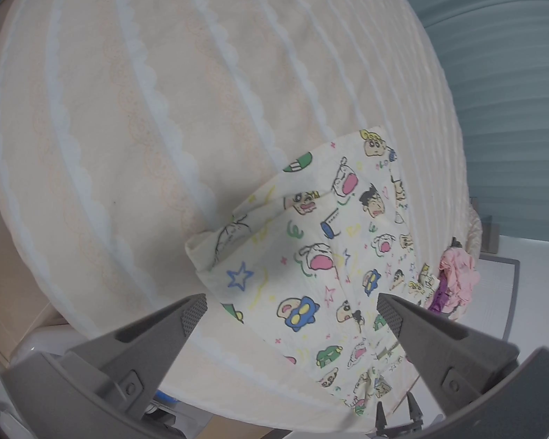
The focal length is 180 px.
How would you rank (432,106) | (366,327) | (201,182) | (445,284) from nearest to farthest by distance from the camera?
(201,182) < (366,327) < (432,106) < (445,284)

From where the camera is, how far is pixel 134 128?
0.358 ft

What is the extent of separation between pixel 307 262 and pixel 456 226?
0.862 metres

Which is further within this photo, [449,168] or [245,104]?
[449,168]

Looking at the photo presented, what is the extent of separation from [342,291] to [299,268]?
0.086 meters

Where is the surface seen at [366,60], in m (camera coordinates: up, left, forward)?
(0.266, -0.150, 0.214)

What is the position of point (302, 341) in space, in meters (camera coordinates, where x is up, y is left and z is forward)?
(-0.148, -0.031, 0.195)

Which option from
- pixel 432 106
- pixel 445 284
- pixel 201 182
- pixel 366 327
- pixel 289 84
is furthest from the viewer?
pixel 445 284

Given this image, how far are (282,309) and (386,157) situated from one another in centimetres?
25.1

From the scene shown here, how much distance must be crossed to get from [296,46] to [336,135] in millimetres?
120

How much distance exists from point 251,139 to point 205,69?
0.255 feet

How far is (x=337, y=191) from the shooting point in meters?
0.201

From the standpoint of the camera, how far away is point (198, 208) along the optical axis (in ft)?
0.457

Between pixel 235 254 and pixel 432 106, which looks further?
pixel 432 106

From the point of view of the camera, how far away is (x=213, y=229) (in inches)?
5.77

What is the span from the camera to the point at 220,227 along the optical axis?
0.485ft

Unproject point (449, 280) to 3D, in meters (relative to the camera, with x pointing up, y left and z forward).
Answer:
(-0.226, -0.602, 0.446)

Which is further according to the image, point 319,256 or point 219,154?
point 319,256

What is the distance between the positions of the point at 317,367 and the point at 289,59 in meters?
0.402

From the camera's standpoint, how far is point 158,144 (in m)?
0.120

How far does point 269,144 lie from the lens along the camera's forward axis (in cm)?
16.1

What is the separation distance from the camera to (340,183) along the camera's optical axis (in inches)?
7.89

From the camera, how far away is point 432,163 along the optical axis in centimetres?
36.0
